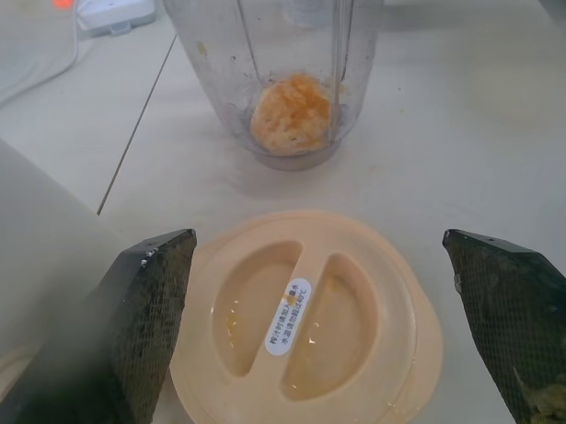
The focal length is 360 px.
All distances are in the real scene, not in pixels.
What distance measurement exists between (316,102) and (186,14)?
0.082 metres

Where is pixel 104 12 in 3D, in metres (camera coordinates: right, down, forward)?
(-0.202, -0.226, 0.411)

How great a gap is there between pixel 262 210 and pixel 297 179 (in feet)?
0.110

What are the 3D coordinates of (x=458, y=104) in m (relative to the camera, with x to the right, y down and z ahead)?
(0.135, -0.083, 0.278)

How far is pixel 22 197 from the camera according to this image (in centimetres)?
12.3

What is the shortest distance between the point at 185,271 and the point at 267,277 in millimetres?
103

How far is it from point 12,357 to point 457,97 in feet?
1.014

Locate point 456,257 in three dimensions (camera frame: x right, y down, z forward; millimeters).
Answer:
(44, 12, 93)

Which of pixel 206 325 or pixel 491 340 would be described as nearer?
pixel 491 340

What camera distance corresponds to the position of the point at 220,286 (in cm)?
18.4

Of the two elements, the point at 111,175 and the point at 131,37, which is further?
the point at 131,37

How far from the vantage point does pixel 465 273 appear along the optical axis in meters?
0.088

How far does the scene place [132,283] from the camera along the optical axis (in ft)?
0.207

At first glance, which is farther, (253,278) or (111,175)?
(111,175)

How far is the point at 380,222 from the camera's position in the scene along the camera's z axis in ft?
0.726

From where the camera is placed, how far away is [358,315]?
0.175 meters

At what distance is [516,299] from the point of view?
0.224 ft

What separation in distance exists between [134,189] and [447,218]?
0.213 metres

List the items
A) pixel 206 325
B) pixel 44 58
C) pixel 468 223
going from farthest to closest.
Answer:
pixel 44 58, pixel 468 223, pixel 206 325

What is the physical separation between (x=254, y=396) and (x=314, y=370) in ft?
0.094

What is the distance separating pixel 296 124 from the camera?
0.221m

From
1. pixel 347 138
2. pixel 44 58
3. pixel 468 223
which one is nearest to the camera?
pixel 468 223

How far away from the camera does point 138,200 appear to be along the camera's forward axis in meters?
0.259
